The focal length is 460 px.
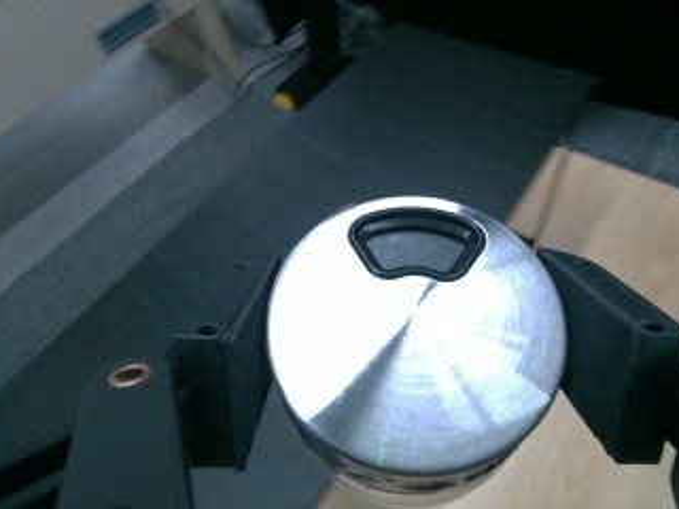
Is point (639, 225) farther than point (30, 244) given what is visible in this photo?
No

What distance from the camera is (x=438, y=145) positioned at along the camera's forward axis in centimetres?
46.2

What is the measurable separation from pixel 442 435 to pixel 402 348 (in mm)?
15

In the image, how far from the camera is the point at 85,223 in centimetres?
191.4

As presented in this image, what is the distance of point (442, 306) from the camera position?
3.31 inches

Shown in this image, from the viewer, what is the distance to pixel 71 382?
377 mm

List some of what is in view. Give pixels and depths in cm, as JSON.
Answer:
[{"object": "brushed silver lid", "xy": [416, 327], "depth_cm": 8.2}]

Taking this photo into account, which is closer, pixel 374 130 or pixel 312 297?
pixel 312 297

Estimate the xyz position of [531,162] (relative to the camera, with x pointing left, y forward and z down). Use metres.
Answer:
(-0.184, 0.432, -0.089)

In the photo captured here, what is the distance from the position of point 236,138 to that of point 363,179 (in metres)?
1.745

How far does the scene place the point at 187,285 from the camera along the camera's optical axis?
0.416m

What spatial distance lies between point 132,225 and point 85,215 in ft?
0.787

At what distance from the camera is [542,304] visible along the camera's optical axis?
0.085 metres

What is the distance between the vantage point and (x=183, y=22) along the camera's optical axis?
2042 millimetres

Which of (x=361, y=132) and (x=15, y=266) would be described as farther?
(x=15, y=266)

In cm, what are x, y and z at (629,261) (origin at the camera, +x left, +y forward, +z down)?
(-38.3, 58.8, 1.0)

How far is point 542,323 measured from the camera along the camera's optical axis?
83 mm

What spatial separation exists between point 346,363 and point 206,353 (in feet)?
0.077
